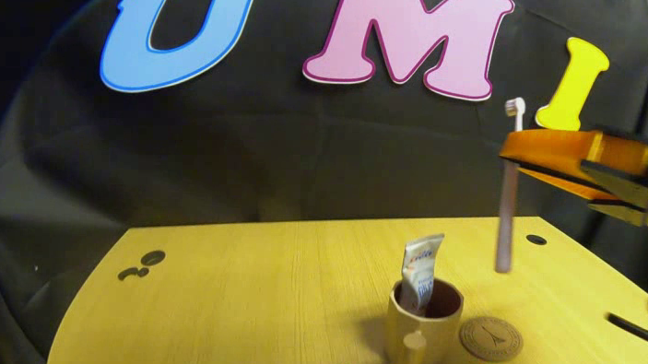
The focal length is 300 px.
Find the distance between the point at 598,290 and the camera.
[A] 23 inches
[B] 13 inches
[B] 13 inches
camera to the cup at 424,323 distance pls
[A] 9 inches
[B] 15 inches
[A] 9 inches
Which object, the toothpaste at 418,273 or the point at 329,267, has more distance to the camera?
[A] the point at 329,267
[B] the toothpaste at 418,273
[A] the point at 329,267
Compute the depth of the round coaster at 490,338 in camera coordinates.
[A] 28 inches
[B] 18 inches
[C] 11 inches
[C] 11 inches
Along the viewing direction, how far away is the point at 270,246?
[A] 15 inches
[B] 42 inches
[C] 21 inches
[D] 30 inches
[C] 21 inches
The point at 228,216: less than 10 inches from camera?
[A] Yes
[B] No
[B] No
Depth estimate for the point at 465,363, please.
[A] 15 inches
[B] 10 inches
[B] 10 inches
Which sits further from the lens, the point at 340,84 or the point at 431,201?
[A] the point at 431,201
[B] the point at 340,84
[A] the point at 431,201
